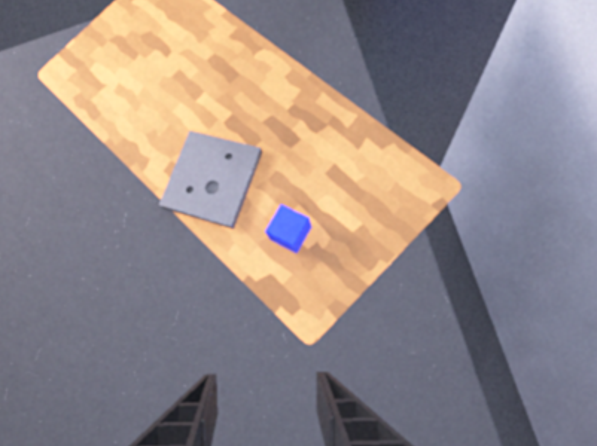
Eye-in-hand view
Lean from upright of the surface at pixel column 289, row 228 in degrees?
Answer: 90
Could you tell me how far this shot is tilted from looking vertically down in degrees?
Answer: 19
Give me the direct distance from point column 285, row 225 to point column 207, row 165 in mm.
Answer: 116
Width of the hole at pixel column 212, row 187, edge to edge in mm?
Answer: 15
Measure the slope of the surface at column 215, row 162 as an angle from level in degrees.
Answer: 0
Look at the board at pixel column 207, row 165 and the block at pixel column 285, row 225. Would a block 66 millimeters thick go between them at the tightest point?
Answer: Nope.
